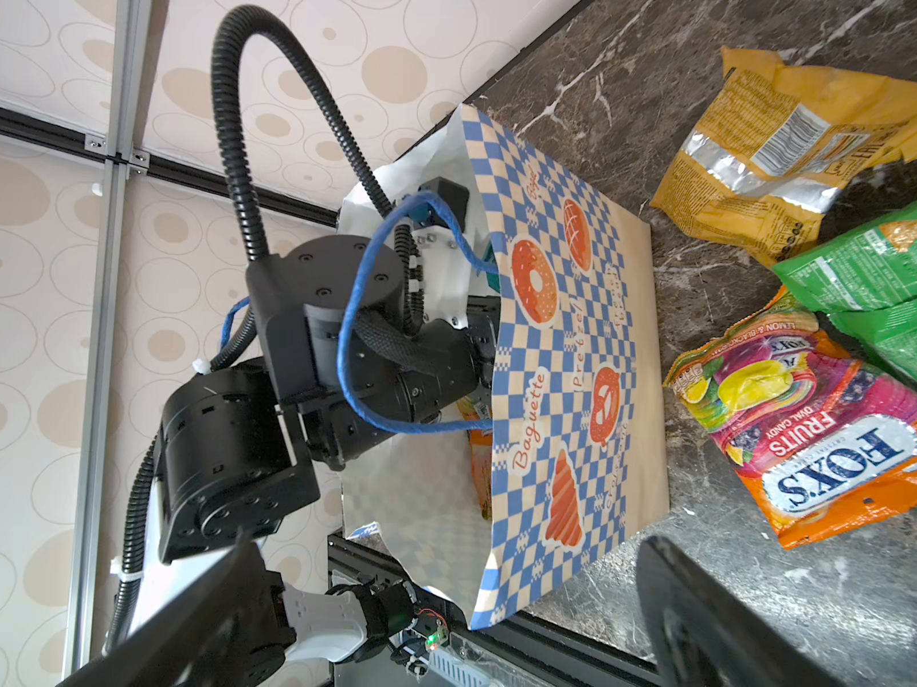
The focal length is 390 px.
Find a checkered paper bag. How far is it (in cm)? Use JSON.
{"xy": [577, 402], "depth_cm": 25.1}
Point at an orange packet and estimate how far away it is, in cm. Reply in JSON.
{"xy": [841, 449], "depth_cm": 27.5}
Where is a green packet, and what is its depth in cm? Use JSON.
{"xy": [872, 268], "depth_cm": 24.7}
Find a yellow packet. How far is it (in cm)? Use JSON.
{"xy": [795, 127], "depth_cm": 29.0}
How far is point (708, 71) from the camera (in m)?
0.38
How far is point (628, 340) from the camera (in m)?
0.32
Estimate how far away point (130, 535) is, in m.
0.24
